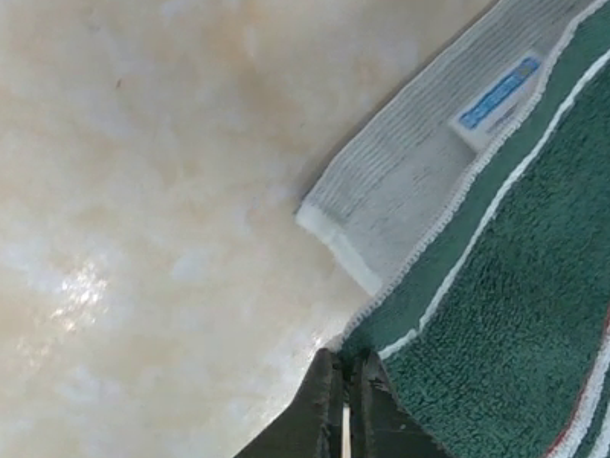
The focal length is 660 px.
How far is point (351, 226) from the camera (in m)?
0.22
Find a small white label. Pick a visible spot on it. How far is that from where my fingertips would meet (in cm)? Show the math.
Where the fingertips would meet: at (349, 368), depth ≈ 14.9 cm
Small white label: at (484, 115), depth ≈ 21.3 cm
Ahead = object depth − fingertip depth = 21.3 − 14.9 = 6.4 cm
Right of the fingertips ≈ 4.4 cm
Down from the fingertips ≈ -7.3 cm
Straight-line distance = √(ahead² + right² + down²) = √(6.4² + 4.4² + (-7.3)²) = 10.7 cm
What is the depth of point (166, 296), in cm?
21.2
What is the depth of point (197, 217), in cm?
20.6
